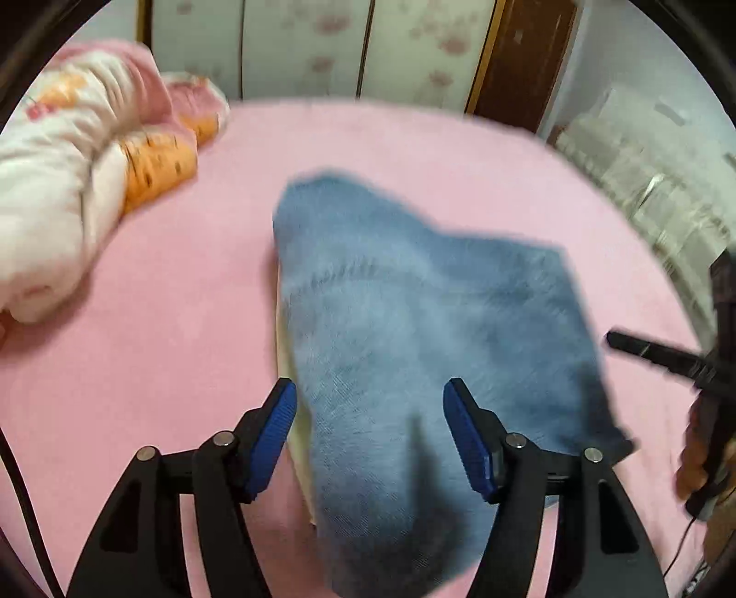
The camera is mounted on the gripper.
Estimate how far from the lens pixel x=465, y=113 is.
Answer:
1.502 metres
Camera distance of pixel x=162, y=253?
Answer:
0.306 metres
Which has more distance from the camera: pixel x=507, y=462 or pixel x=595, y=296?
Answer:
Pixel x=595, y=296
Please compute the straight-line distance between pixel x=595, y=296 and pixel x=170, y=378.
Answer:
0.621 metres
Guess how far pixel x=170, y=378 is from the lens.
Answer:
0.219 metres
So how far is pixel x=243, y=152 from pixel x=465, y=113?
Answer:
1.736 metres
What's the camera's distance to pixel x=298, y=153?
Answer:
0.482 metres
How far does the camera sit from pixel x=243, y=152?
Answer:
0.476 metres
